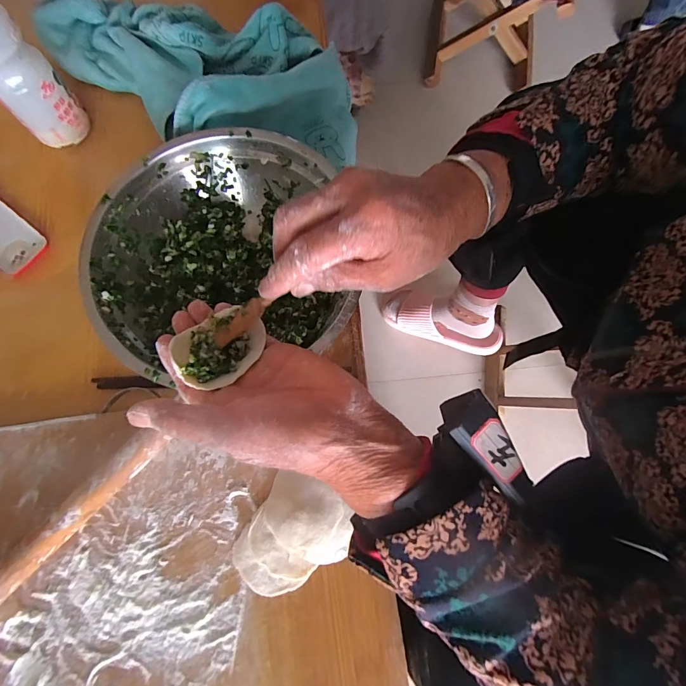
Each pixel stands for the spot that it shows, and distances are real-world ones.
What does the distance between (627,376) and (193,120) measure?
0.428 meters

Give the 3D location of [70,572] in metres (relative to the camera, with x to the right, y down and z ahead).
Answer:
(-0.225, 0.189, 0.294)

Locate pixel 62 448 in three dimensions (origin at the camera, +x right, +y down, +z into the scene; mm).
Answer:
(-249, 94, 318)

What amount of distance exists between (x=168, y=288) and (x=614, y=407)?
1.267 ft

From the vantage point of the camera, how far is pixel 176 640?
28.3 centimetres

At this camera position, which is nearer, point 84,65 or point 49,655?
point 49,655

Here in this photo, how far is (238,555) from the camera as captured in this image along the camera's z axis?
0.296m

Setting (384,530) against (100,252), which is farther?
(100,252)

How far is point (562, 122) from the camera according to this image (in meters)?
0.248

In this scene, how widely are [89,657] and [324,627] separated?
18.6cm

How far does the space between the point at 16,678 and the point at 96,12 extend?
642 mm

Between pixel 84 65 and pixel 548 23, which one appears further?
pixel 548 23

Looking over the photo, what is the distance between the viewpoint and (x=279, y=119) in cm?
37.8

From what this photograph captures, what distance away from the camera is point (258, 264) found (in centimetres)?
37.0

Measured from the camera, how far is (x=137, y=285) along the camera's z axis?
341mm

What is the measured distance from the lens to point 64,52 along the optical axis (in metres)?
0.405

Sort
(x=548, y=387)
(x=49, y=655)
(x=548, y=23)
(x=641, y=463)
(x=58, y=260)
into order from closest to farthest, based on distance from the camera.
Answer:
(x=641, y=463) → (x=49, y=655) → (x=58, y=260) → (x=548, y=387) → (x=548, y=23)

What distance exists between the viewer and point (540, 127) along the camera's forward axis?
0.240 meters

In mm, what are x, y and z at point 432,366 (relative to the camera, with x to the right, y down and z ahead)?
(200, 52, 803)

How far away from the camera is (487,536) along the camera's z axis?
18.9 cm

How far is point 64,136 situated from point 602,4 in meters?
1.355

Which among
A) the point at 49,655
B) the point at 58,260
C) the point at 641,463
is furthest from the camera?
the point at 58,260
